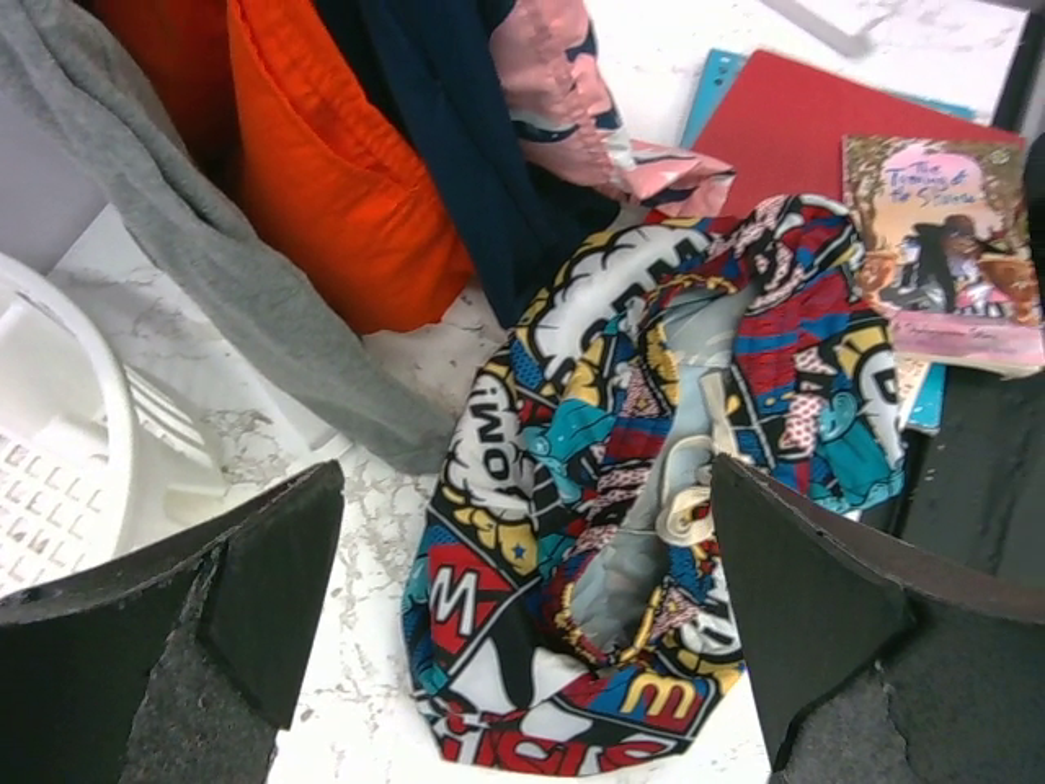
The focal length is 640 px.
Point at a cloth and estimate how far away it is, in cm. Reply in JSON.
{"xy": [524, 686], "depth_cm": 35.9}
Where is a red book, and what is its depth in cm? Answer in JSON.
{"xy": [778, 126], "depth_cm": 53.8}
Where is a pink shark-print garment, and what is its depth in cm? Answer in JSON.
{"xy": [567, 123], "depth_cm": 35.0}
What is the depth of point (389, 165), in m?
0.285
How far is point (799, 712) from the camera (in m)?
0.101
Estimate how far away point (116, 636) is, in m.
0.069
